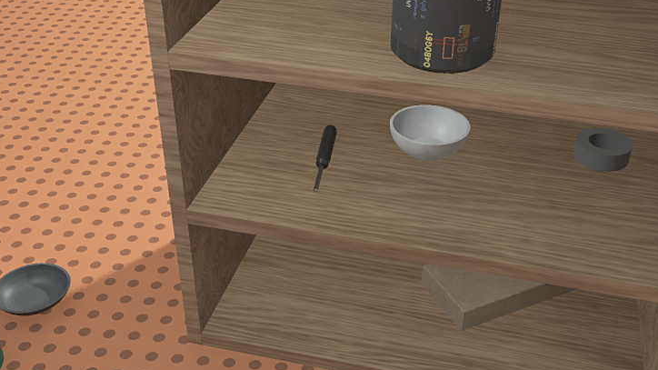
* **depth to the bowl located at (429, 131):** 84 cm.
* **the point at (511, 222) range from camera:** 73 cm.
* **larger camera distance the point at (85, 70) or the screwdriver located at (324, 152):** The point at (85, 70).
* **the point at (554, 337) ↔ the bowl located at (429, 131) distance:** 25 cm.
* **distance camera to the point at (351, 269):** 92 cm.
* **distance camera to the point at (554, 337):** 83 cm.
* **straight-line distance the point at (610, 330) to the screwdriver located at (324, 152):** 36 cm.
